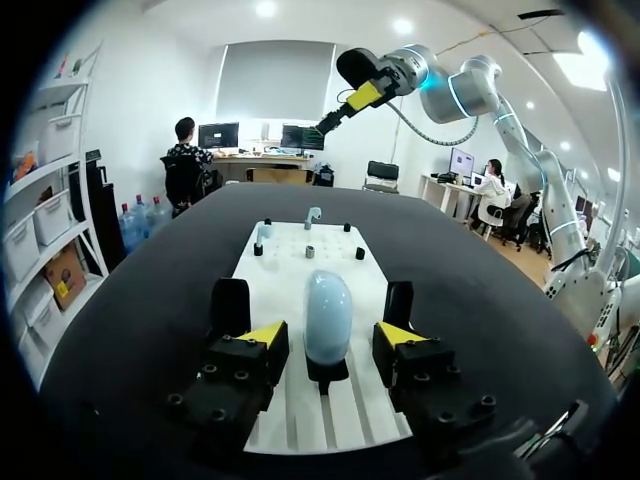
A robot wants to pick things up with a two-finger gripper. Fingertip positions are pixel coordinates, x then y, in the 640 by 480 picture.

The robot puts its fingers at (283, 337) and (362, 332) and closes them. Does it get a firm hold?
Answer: Yes

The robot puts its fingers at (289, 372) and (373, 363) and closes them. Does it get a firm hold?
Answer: No

